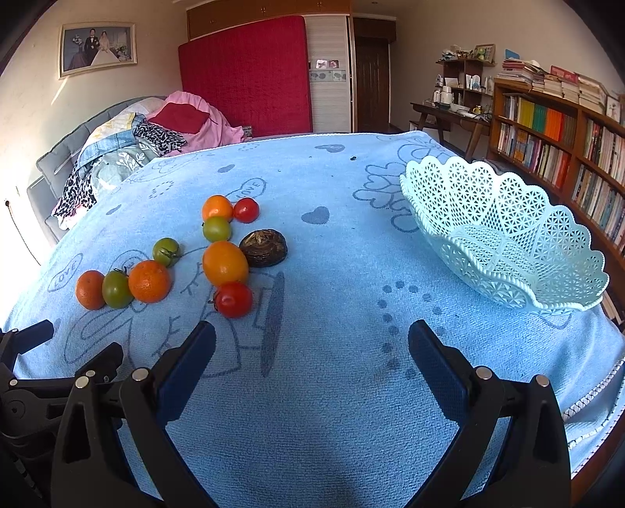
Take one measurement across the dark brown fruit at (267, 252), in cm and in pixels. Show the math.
Physical size ≈ 3.3 cm
Edges: (255, 231), (274, 265)
Apparent size = √((274 − 255)² + (265 − 231)²) = 39 px
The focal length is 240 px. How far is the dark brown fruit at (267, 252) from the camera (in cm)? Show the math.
Depth = focal length × physical size ÷ apparent size = 240 × 3.3 ÷ 39 = 20.3 cm
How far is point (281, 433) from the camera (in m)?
0.102
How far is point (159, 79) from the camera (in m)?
1.908
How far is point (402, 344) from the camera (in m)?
0.140
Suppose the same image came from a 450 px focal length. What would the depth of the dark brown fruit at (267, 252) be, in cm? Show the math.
Depth = focal length × physical size ÷ apparent size = 450 × 3.3 ÷ 39 = 38.1 cm
